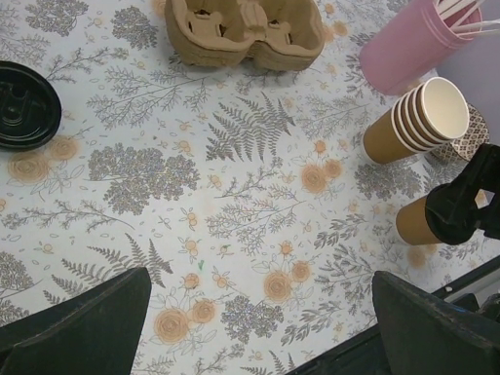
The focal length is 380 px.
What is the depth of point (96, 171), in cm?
44.5
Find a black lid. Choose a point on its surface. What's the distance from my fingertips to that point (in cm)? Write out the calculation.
Where the fingertips would meet: pixel (259, 279), depth: about 14.9 cm
Black lid: pixel (10, 105), depth: about 40.0 cm
Forward = object depth - fingertip depth = 40.0 - 14.9 = 25.1 cm
Right of the fingertips: about -26.7 cm
Down from the fingertips: about -15.3 cm
Total distance = sqrt(forward^2 + right^2 + down^2) = sqrt(25.1^2 + (-26.7)^2 + (-15.3)^2) = 39.7 cm
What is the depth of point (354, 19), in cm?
67.6
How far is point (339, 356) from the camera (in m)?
0.53
